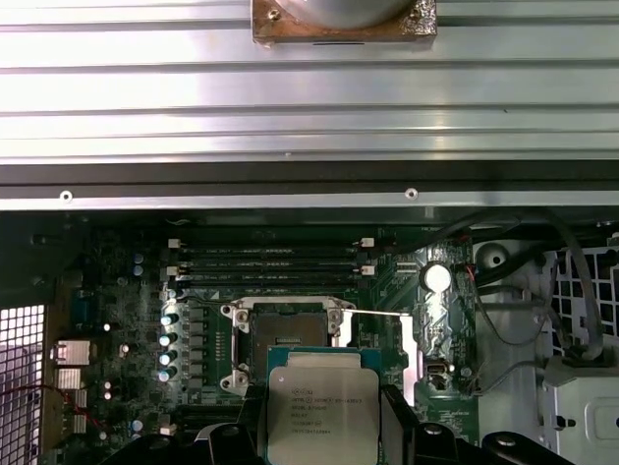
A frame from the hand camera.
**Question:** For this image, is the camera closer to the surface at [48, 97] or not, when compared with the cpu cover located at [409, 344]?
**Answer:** No.

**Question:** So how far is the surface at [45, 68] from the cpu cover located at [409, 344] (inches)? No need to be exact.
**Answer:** 15 in.

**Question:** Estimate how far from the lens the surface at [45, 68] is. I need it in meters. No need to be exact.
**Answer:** 0.34 m.

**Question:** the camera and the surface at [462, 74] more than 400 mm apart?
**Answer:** No.

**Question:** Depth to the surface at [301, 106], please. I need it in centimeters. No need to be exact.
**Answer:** 33 cm.

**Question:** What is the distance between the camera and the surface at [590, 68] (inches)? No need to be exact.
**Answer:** 13 in.

